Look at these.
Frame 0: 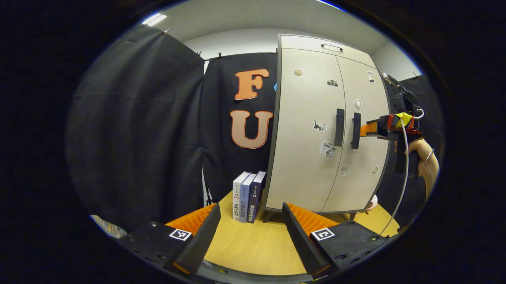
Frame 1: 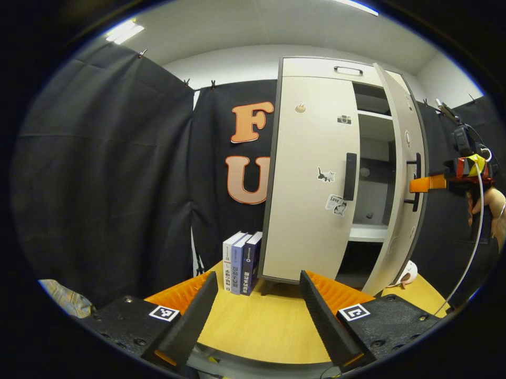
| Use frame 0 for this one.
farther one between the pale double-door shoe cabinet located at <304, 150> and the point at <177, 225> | The pale double-door shoe cabinet located at <304, 150> |
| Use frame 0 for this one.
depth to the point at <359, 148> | 355mm |
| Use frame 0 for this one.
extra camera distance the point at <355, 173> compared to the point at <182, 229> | 289mm |
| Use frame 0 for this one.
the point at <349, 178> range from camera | 373mm |
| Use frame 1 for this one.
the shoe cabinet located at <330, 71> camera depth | 432mm |
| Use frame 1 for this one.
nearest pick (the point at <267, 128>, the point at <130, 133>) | The point at <130, 133> |
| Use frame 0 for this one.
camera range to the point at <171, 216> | 660mm |
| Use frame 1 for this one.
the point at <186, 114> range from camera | 1072mm |
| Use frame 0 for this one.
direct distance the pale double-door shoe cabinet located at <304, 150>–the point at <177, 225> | 436mm |
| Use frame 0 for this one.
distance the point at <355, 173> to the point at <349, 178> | 33mm |
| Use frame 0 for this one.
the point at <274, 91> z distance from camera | 875mm |
